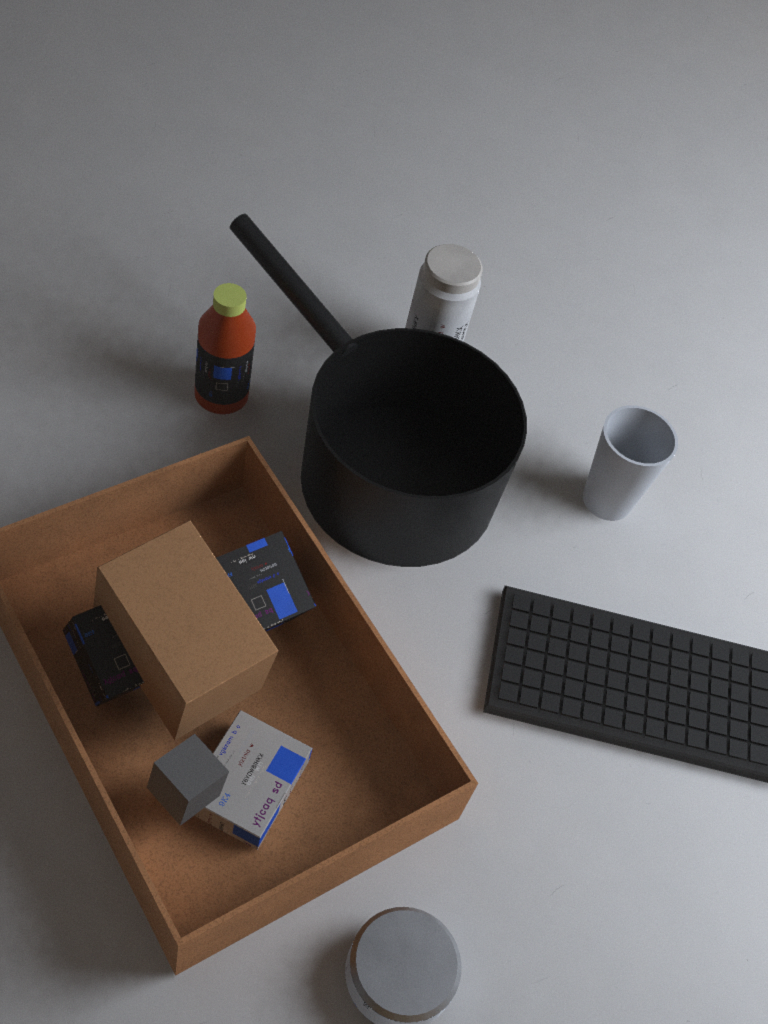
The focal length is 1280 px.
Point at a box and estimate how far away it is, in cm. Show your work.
Position in the image: (254, 778)
Edge pixels: (221, 830), (276, 729)
Size in the image = sqrt((276 - 221)^2 + (830 - 729)^2) = 115 px
True size ≈ 9.2 cm
Depth = focal length * true size / size in the image = 1280 * 9.2 / 115 = 102.4 cm
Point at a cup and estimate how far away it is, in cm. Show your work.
Position in the image: (623, 475)
Edge pixels: (586, 505), (658, 413)
Size in the image = sqrt((658 - 586)^2 + (505 - 413)^2) = 117 px
True size ≈ 11.7 cm
Depth = focal length * true size / size in the image = 1280 * 11.7 / 117 = 128.0 cm
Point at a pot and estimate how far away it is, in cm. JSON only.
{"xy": [400, 432], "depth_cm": 128.5}
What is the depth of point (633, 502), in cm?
124.2
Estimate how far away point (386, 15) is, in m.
1.698
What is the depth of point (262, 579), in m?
1.071
